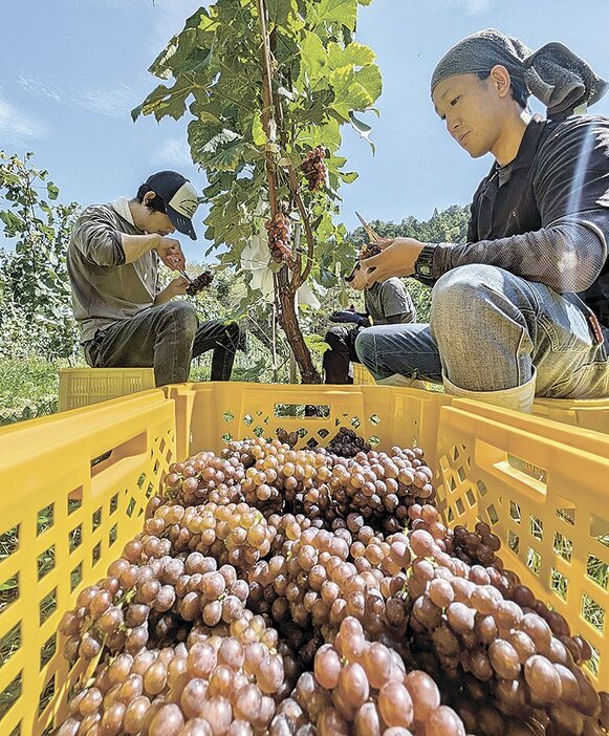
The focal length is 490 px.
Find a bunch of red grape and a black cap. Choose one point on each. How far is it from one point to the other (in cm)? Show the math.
Bunch of red grape: pixel (279, 237), depth ≈ 116.5 cm
Black cap: pixel (176, 199), depth ≈ 188.1 cm
Difference across the image ≈ 55.0 cm
Depth difference = 188.1 − 116.5 = 71.6 cm
Straight-line distance = √(difference across the image² + depth difference²) = √(55.0² + 71.6²) = 90.3 cm
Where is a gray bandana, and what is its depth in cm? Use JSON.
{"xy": [527, 68], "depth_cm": 107.2}
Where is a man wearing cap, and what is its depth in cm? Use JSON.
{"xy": [136, 288], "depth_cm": 192.8}
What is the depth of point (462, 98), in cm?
107.6
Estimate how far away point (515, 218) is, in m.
1.110
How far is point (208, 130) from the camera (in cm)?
118.2
